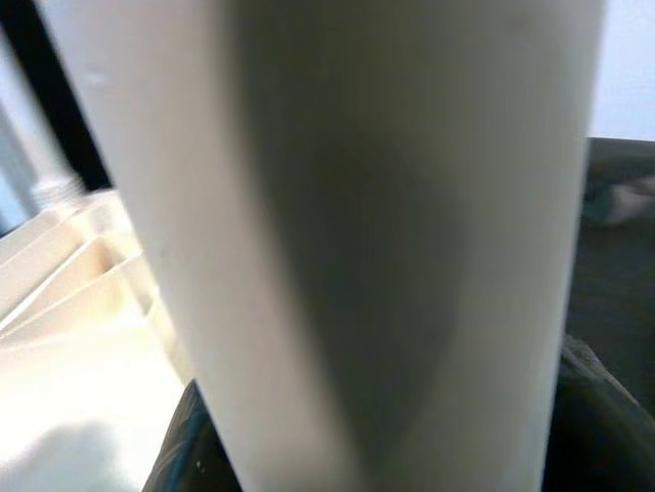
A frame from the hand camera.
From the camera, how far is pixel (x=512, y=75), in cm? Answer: 5.2 cm
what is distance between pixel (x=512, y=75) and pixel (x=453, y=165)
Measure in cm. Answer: 1.6 cm
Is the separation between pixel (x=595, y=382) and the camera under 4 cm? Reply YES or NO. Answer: NO
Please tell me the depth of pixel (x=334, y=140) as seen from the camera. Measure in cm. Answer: 4.4 cm
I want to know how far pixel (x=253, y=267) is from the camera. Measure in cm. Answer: 5.0 cm
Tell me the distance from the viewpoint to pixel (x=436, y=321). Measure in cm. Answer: 5.1 cm
